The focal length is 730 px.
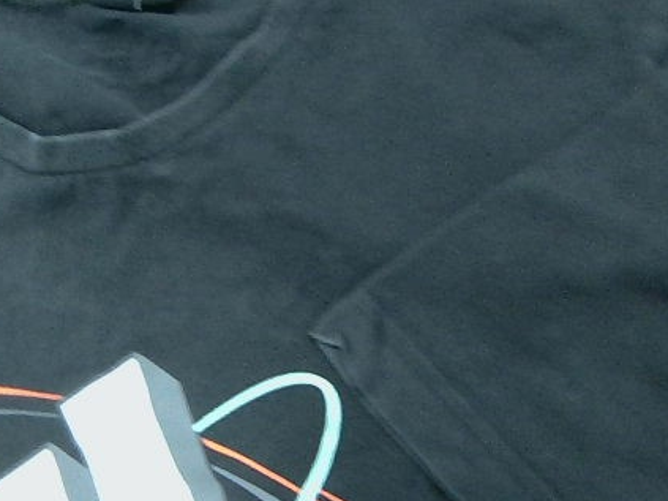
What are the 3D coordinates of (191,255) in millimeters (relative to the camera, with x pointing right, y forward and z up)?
(-55, 278, -2)

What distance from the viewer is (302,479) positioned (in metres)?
0.26

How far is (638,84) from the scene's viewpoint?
255 mm

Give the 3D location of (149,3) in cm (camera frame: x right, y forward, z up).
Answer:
(-7.8, 30.2, 10.3)

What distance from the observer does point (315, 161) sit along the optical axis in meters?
0.27

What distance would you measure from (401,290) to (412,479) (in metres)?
0.06

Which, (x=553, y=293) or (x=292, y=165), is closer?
(x=553, y=293)

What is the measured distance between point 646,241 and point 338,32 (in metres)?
0.13

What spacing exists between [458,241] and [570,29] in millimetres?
87

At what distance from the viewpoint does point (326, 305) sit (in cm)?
26.4

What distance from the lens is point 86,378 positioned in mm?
279

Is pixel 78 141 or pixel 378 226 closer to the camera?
pixel 378 226

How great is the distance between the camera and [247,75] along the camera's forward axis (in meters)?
0.28

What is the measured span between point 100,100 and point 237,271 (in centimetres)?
9.4

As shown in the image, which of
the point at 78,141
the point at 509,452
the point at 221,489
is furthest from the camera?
the point at 78,141

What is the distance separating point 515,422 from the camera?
0.24 metres

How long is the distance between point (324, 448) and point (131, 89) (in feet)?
0.53

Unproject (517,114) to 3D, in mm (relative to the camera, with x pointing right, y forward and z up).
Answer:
(65, 264, 48)

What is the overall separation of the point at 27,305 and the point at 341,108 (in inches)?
5.84

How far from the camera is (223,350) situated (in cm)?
26.9

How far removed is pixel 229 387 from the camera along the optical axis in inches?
10.48

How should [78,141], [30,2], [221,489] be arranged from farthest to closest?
[30,2] → [78,141] → [221,489]
